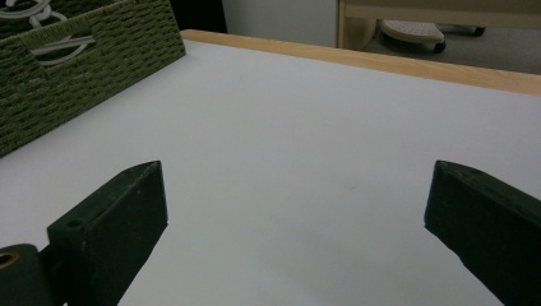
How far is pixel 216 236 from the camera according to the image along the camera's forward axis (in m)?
0.23

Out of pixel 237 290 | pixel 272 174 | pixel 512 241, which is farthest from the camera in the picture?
pixel 272 174

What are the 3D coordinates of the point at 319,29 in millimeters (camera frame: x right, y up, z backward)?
(264, 655, -1474)

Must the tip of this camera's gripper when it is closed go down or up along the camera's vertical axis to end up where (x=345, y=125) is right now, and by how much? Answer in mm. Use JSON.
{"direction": "up", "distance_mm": 38}

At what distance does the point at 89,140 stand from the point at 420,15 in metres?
1.39

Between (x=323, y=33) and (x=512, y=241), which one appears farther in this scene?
(x=323, y=33)

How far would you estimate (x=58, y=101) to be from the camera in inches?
15.34

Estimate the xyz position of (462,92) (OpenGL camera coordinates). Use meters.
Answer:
(0.239, 0.075, -0.342)

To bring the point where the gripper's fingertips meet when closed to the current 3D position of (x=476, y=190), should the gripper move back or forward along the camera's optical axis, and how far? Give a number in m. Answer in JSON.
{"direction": "back", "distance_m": 0.038}

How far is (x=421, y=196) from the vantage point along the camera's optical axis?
23.9 cm

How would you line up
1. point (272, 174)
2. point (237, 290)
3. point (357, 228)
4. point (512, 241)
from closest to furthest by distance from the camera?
point (512, 241) < point (237, 290) < point (357, 228) < point (272, 174)

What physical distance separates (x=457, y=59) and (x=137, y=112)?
1.75 metres

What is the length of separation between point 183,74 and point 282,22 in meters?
1.24

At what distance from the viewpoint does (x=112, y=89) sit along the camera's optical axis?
1.464ft

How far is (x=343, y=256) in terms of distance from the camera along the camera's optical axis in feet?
0.68

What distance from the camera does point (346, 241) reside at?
0.713 feet

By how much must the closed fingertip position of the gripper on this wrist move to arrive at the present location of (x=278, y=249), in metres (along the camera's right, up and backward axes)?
(-0.002, -0.070, -0.107)

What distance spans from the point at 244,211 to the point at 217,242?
0.120 feet

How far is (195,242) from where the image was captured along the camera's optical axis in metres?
0.23

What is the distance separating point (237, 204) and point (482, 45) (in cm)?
199.3

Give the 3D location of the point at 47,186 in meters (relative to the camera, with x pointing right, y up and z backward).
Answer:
(-0.250, -0.038, -0.309)

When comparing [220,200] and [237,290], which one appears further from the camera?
[220,200]

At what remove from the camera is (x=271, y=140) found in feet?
1.05

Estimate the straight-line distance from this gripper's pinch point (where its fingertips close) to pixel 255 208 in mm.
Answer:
147

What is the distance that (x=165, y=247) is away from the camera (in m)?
0.23

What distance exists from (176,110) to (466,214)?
0.38m

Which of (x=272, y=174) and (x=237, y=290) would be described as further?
(x=272, y=174)
